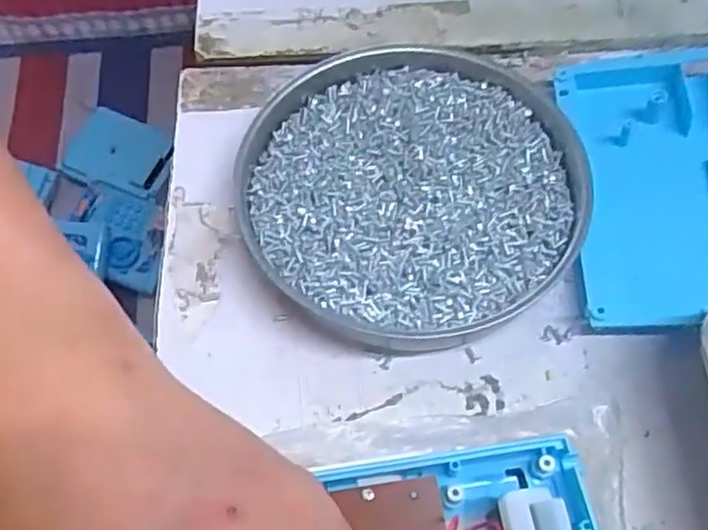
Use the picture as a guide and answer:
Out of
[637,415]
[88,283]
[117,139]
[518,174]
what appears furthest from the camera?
[117,139]

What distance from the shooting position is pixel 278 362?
275mm

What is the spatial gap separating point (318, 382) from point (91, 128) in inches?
38.35

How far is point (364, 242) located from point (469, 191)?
0.05 m

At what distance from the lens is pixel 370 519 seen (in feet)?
0.68

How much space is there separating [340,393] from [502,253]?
8.3 centimetres

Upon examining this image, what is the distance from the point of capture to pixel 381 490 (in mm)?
209

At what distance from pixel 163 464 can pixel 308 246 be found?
0.453ft

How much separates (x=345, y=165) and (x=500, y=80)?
0.257ft

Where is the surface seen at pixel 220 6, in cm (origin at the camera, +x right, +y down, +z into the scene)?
(-6.5, -12.7, 35.0)

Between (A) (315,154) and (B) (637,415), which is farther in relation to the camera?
(A) (315,154)

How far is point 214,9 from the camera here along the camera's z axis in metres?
0.35

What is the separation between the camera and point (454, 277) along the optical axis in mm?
272

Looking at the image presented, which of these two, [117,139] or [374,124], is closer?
[374,124]

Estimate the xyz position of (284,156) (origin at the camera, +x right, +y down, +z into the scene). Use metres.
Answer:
(-0.029, -0.046, 0.302)

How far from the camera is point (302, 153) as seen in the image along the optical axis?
303 mm

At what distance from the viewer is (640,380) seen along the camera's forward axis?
0.27m

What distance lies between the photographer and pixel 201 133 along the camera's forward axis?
324 mm

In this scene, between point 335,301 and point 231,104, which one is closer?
point 335,301

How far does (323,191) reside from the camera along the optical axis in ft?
0.97

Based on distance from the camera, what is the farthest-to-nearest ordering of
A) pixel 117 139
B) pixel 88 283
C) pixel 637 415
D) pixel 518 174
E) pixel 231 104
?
pixel 117 139, pixel 231 104, pixel 518 174, pixel 637 415, pixel 88 283

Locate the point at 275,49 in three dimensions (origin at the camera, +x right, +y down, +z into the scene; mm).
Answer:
(-37, -103, 342)

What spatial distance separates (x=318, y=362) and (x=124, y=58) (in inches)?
45.79
